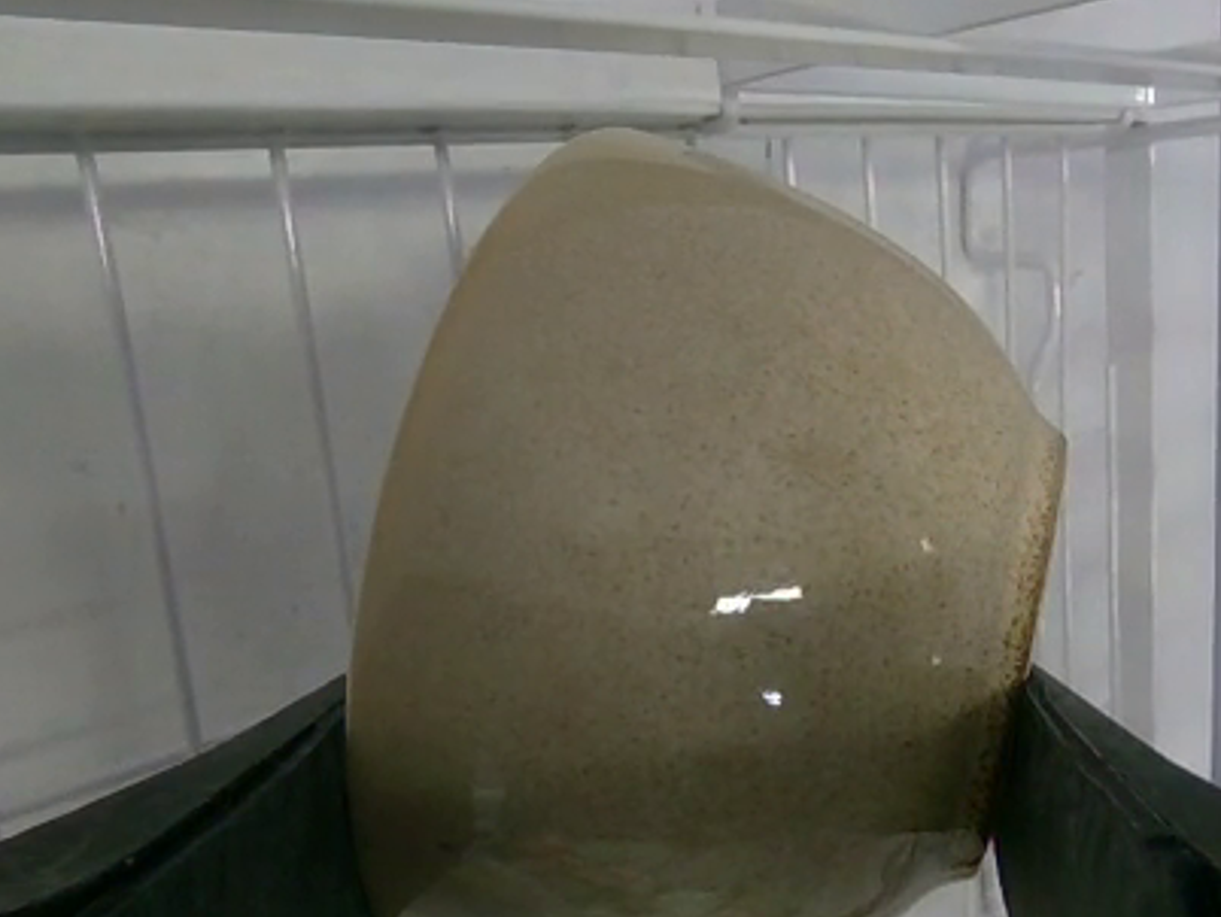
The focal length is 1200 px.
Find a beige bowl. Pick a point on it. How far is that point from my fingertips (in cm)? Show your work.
Where the fingertips would meet: at (697, 689), depth ~ 14.9 cm
Beige bowl: at (687, 608), depth ~ 11.4 cm
Forward = object depth - fingertip depth = 11.4 - 14.9 = -3.5 cm
Right of the fingertips ~ 0.0 cm
Down from the fingertips ~ -1.2 cm
Distance = sqrt(forward**2 + right**2 + down**2) = sqrt((-3.5)**2 + 0.0**2 + (-1.2)**2) = 3.7 cm
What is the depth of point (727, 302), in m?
0.122
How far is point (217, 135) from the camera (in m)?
0.159
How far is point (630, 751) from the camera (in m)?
0.114
